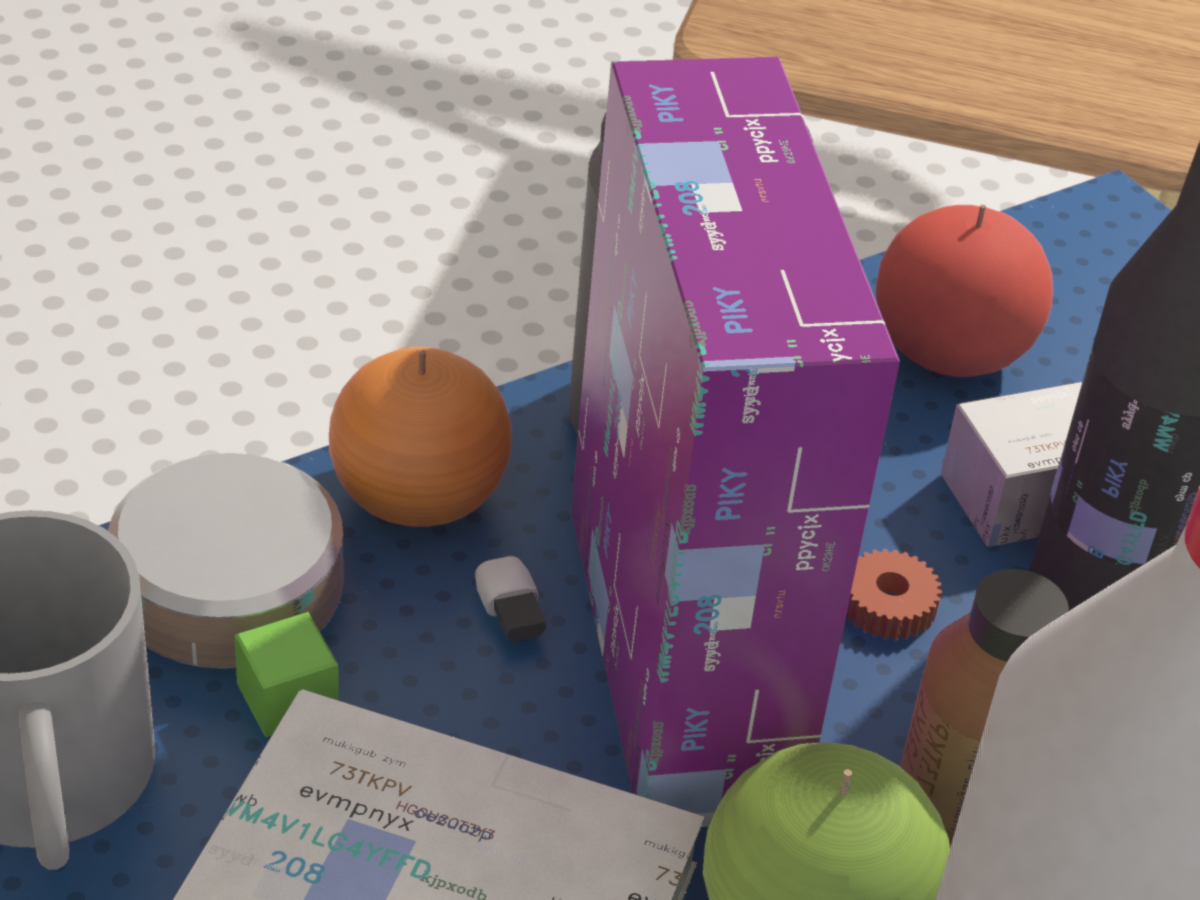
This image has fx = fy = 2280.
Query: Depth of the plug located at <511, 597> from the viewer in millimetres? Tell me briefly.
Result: The depth at the plug located at <511, 597> is 846 millimetres.
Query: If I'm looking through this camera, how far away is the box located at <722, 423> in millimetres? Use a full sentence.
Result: Seen from the camera, the box located at <722, 423> lies at a depth of 657 millimetres.
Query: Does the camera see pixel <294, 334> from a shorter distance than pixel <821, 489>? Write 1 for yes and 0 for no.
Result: 0
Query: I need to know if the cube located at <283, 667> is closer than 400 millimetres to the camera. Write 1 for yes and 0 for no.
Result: 0
